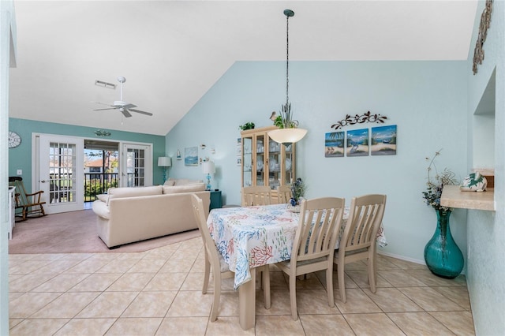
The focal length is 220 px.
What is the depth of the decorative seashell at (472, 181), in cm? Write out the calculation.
Edges: (461, 183), (487, 183)
Physical span ≈ 17.5 cm
Apparent span = 487 - 461 = 26 px
Distance = focal length * physical span / apparent span = 220 * 17.5 / 26 = 148.1 cm
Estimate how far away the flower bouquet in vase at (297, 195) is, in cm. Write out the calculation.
Edges: (299, 177), (295, 212)
Physical span ≈ 37.2 cm
Apparent span = sqrt((299 - 295)^2 + (212 - 177)^2) = 35 px
Distance = focal length * physical span / apparent span = 220 * 37.2 / 35 = 233.8 cm
